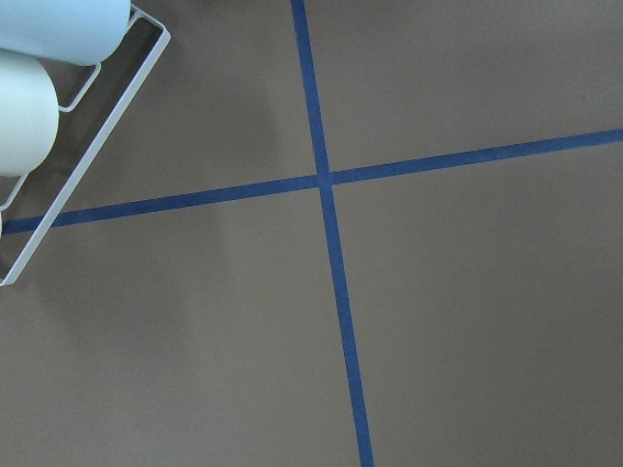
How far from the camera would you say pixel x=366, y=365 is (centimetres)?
39 cm.
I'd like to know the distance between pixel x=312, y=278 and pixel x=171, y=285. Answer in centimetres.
11 cm.
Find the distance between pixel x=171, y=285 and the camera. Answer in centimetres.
39 cm.
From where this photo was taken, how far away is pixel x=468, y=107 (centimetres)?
39 cm.
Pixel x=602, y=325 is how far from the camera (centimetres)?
39 cm.
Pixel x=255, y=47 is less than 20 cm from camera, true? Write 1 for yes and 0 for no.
0
